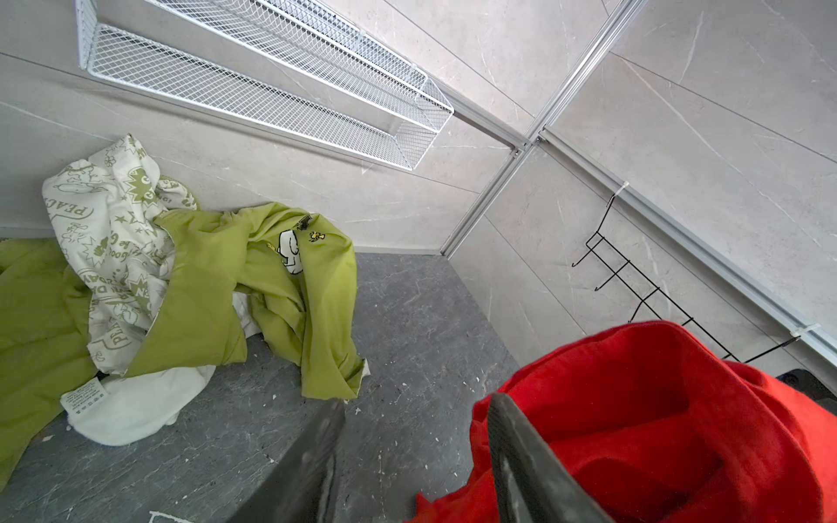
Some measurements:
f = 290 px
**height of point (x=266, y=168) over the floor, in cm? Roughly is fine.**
It's 16 centimeters up.

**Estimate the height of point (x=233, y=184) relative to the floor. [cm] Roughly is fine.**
It's 11 centimeters up.

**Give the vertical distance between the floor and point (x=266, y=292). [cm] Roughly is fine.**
Its height is 10 centimeters.

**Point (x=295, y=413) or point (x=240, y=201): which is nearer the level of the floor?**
Point (x=295, y=413) is lower.

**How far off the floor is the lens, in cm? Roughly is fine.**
It's 47 centimeters up.

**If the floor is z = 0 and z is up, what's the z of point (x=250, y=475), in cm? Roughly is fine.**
Its height is 0 centimeters.

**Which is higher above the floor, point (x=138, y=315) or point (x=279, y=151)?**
Point (x=279, y=151) is higher.

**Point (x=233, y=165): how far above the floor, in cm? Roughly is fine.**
Its height is 15 centimeters.

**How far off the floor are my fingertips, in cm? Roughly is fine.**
The drop is 39 centimeters.

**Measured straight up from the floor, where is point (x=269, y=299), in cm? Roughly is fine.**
It's 9 centimeters up.

